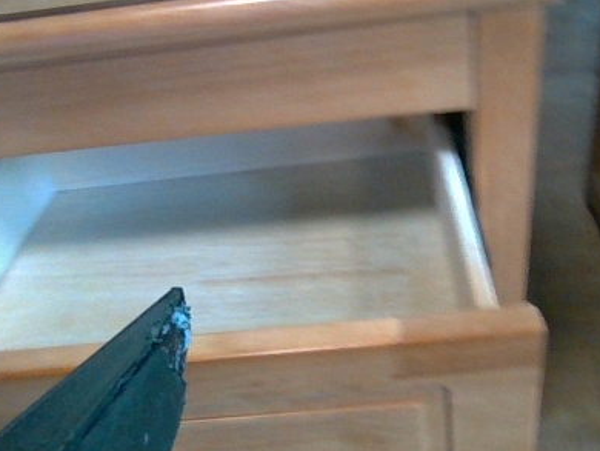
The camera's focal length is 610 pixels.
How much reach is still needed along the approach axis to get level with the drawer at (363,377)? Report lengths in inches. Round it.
4 in

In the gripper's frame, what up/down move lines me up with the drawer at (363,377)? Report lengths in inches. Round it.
down 5 in

